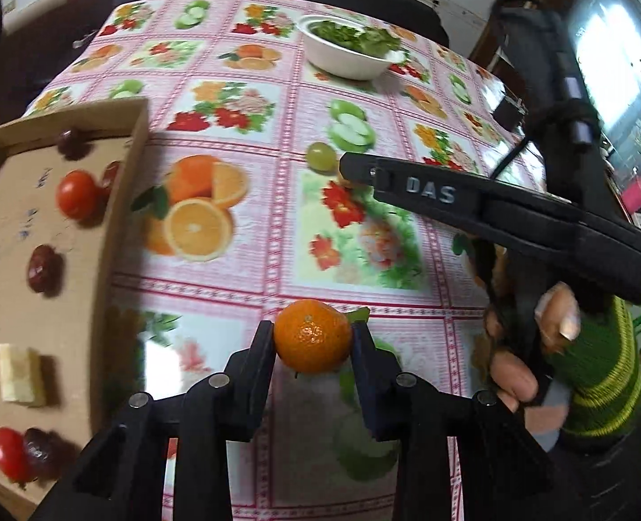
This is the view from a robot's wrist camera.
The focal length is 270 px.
Camera-to-surface at (x=505, y=378) range, in inches? Leave out the unit.
Answer:
4.3
Give me the range from the camera to the surface at (x=384, y=322). Measure in inches. Leave out the unit.
Answer:
6.5
Tell me the distance from the viewpoint to the surface at (x=288, y=99). Measure in inches. Leave out the unit.
Answer:
9.5
Which would the camera see as farther away: the surface at (x=417, y=236) or the surface at (x=83, y=177)?
Answer:
surface at (x=417, y=236)
